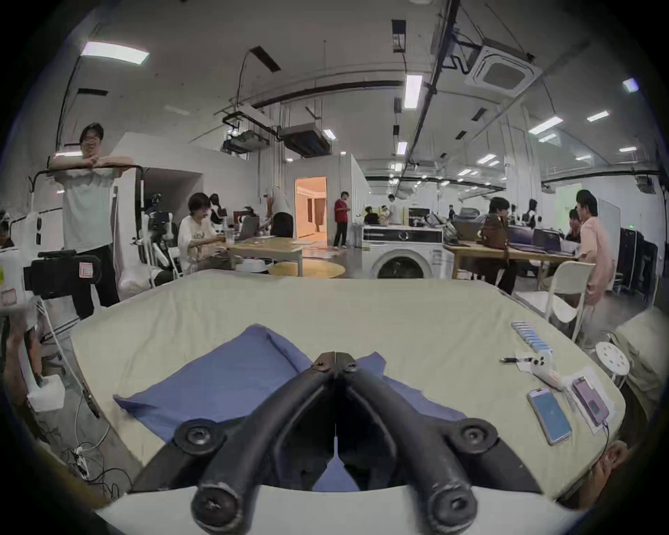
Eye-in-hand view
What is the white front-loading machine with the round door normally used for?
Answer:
Washing clothes
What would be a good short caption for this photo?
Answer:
Robot gripper over blue cloth in a busy workspace
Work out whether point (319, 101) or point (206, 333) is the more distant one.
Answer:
point (319, 101)
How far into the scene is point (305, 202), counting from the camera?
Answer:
roughly 6.57 meters
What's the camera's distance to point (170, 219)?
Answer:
roughly 2.37 meters
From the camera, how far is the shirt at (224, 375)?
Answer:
roughly 0.35 meters
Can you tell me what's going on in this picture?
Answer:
A black gripper reaches over a blue cloth on a pale-covered table, in a large workspace where several people are standing or sitting at desks.
